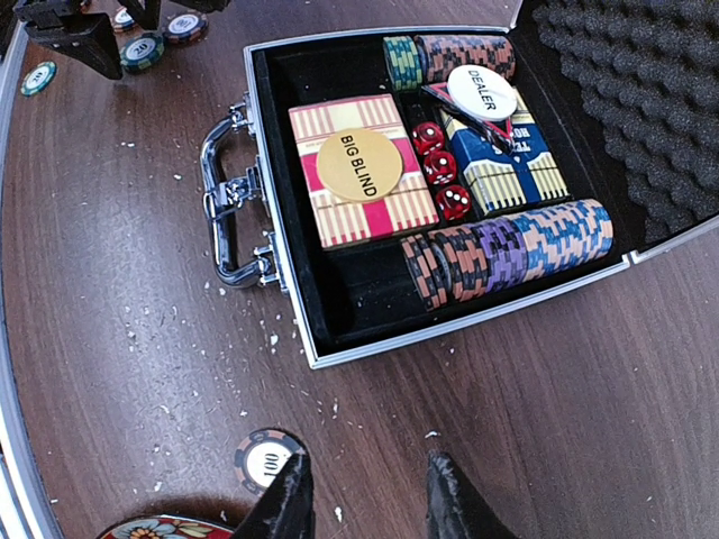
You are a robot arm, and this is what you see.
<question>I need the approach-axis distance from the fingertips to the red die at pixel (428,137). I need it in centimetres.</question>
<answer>17.4 cm</answer>
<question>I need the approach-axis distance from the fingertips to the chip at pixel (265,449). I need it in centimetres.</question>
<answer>6.5 cm</answer>
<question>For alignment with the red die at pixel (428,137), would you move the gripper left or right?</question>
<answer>Right</answer>
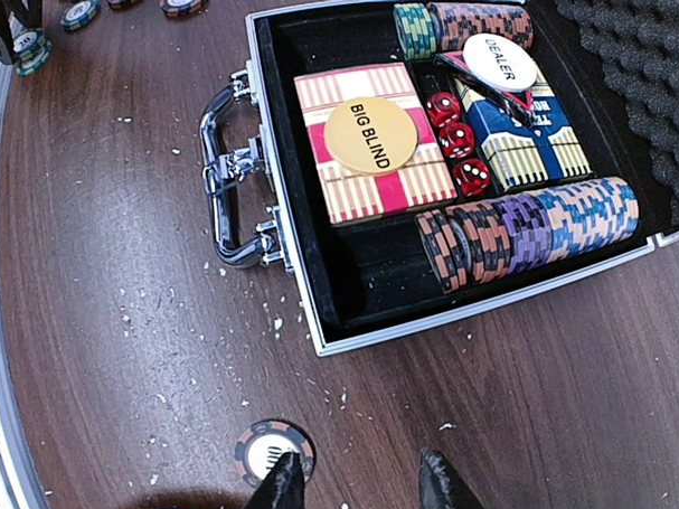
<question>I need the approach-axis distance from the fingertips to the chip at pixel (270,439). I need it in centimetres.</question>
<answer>6.0 cm</answer>
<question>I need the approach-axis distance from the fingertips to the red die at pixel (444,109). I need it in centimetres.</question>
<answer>15.8 cm</answer>
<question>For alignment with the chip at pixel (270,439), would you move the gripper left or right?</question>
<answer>Left</answer>
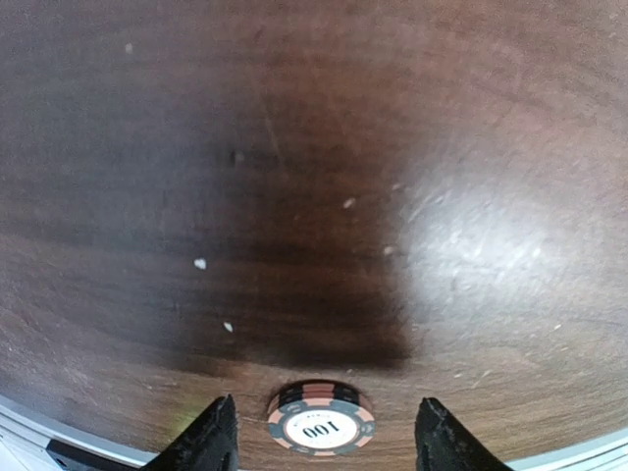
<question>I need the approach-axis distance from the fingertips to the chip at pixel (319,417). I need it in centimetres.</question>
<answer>0.9 cm</answer>
